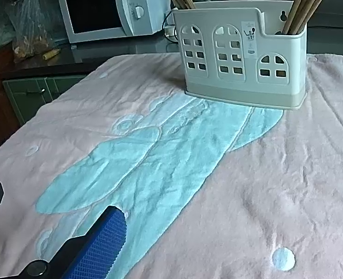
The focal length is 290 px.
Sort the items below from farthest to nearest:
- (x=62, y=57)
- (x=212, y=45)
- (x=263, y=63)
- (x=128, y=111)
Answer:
(x=62, y=57), (x=128, y=111), (x=212, y=45), (x=263, y=63)

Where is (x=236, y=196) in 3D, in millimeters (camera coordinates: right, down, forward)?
(63, 56, 271)

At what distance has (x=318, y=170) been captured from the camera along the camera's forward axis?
0.880 feet

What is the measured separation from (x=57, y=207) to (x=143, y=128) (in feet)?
0.551

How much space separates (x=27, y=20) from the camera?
1119mm

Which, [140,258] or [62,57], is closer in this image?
[140,258]

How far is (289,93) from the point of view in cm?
36.3

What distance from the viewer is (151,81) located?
551 mm

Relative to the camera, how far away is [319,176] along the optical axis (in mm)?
260

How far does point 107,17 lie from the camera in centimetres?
93.2

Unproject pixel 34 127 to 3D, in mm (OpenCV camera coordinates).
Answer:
(-269, -21, 510)

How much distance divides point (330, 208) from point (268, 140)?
0.122 metres

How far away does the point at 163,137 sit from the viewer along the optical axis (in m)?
0.387

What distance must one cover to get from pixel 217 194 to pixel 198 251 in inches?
2.68

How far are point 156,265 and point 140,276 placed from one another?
18 millimetres

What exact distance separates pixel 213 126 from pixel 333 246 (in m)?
0.225

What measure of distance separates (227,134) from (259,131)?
0.133 feet

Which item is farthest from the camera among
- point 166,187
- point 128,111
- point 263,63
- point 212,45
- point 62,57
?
point 62,57

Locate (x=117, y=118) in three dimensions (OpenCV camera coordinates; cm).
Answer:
(-8.8, -3.3, 45.7)

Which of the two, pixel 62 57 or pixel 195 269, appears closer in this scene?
pixel 195 269

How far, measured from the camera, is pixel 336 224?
0.212m

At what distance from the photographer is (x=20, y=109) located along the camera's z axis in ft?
3.984

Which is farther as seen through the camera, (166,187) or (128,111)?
(128,111)
